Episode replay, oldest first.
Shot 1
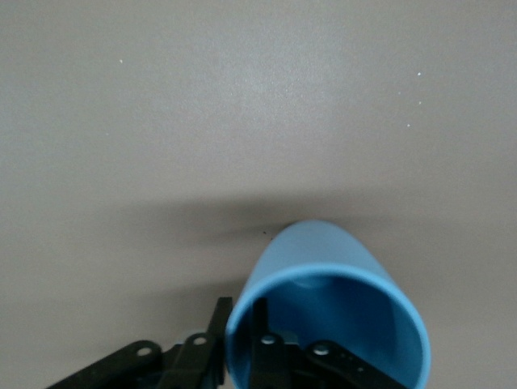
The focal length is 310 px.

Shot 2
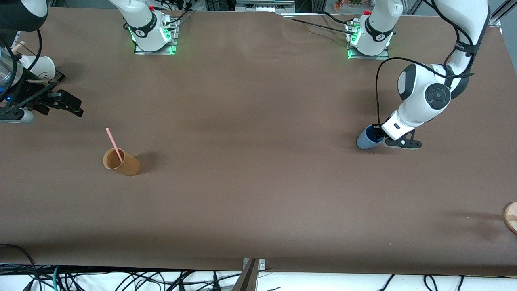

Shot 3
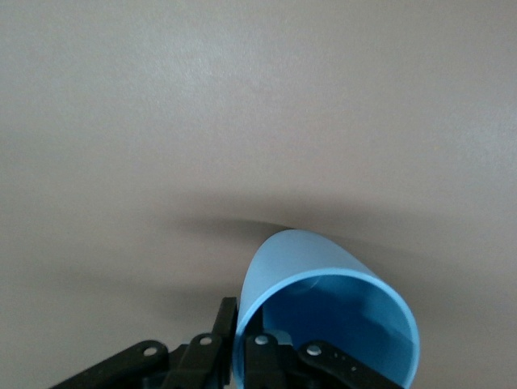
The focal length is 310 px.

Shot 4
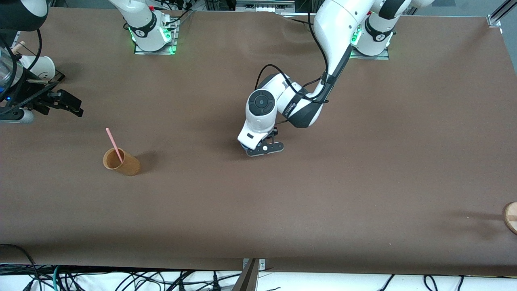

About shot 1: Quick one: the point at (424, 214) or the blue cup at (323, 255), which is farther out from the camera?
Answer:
the point at (424, 214)
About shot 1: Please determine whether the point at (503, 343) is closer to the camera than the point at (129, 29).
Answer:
no
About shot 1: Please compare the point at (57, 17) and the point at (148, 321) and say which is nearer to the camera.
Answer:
the point at (57, 17)
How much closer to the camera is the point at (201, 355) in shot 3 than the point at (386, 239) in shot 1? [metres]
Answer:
0.106 m
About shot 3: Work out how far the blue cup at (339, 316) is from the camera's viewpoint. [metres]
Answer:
~0.201 m
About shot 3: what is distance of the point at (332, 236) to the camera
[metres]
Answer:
~0.226 m
